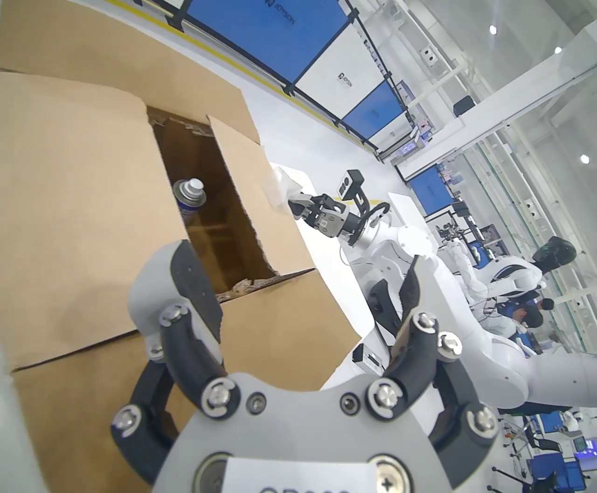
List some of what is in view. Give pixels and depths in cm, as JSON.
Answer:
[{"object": "spray can", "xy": [190, 196], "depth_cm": 29.8}]

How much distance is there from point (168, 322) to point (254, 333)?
148 mm

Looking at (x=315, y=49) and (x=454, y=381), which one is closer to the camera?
(x=454, y=381)

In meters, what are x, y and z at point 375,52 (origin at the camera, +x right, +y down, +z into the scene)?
(0.941, -2.591, 2.845)

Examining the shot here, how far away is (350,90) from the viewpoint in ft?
10.986

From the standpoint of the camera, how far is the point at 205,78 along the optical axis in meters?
0.324

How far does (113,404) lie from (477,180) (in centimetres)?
773.9

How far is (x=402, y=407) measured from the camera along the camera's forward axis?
2.24 inches

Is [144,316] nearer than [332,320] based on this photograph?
Yes

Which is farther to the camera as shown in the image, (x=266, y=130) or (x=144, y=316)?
(x=266, y=130)

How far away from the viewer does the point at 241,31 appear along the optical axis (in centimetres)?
199.3

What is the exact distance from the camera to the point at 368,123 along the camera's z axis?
4473mm

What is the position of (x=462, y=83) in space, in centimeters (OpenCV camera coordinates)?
(384.9, -397.1, 508.7)

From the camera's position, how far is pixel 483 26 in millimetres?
4303

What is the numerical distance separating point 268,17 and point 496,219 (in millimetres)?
6888

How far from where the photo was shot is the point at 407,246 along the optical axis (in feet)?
1.296

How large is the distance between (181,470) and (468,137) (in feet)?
22.849

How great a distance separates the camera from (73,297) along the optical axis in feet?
0.430
